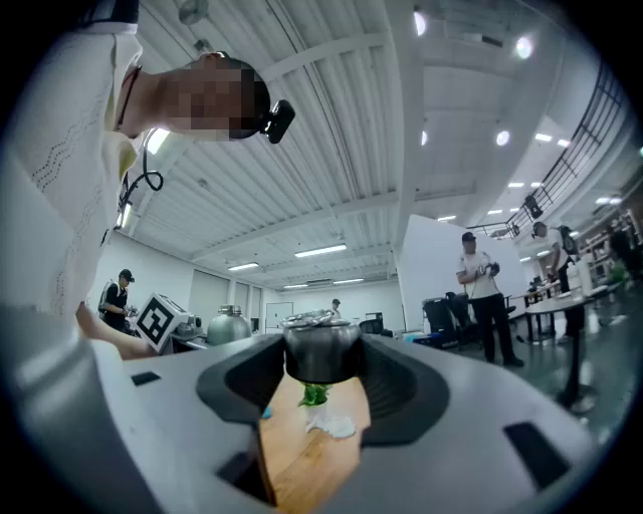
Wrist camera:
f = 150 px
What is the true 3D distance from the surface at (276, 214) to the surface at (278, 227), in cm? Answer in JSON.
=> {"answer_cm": 26.9}
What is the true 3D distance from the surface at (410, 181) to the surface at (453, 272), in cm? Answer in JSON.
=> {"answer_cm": 253.9}
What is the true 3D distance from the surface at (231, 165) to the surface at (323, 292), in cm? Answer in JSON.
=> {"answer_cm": 497.7}
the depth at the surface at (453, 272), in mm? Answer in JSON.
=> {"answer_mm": 2828}
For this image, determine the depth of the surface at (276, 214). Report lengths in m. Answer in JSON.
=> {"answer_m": 2.526}
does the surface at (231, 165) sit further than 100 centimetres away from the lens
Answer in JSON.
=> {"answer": true}
